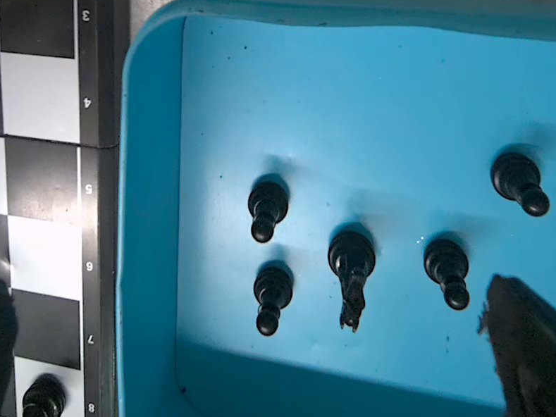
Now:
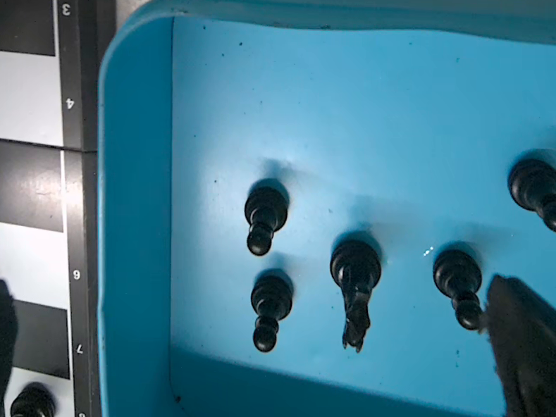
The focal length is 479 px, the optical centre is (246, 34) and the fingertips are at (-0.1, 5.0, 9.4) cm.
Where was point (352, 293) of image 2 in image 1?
[349, 276]
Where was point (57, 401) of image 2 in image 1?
[68, 392]
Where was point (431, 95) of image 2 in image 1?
[419, 94]
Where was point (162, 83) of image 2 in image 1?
[174, 83]
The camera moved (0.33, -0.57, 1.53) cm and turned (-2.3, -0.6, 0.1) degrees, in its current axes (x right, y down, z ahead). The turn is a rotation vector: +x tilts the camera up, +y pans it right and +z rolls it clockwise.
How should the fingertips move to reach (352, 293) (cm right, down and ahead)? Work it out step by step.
Same point in image 1: (349, 276)
Lens distortion: small
Without the rotation = (349, 276) rotated by (2.3, 0.6, -0.1) degrees = (353, 253)
Parallax in y = 253 - 293 = -40 px
Pixels from centre = 253 - 34 = 219 px
Depth = (focal length · move down - pixels from centre · move ahead) / parallax = (479 · (-0.57) - 219 · 1.53) / (-40) = (-273.03 - 335.07) / (-40) = -608.1 / (-40) = 15.2 cm
Right of the camera ≈ 3.4 cm
Down from the camera ≈ 7.7 cm
Offset = (right, down, depth) - fingertips = (3.4, 7.7, 15.2) - (-0.1, 5.0, 9.4) = (3.5, 2.7, 5.8) cm
Between the fingers? no
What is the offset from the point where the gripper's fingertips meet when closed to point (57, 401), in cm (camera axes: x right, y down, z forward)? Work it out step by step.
Same point in image 1: (68, 392)
Lens distortion: small
Without the rotation = (68, 392) rotated by (2.3, 0.6, -0.1) degrees = (79, 362)
Parallax in y = 362 - 401 = -39 px
Pixels from centre = 362 - 34 = 328 px
Depth = (focal length · move down - pixels from centre · move ahead) / parallax = (479 · (-0.57) - 328 · 1.53) / (-39) = (-273.03 - 501.84) / (-39) = -774.87 / (-39) = 19.9 cm
Right of the camera ≈ -8.0 cm
Down from the camera ≈ 14.4 cm
Offset = (right, down, depth) - fingertips = (-8.0, 14.4, 19.9) - (-0.1, 5.0, 9.4) = (-7.9, 9.4, 10.5) cm
Between the fingers? no
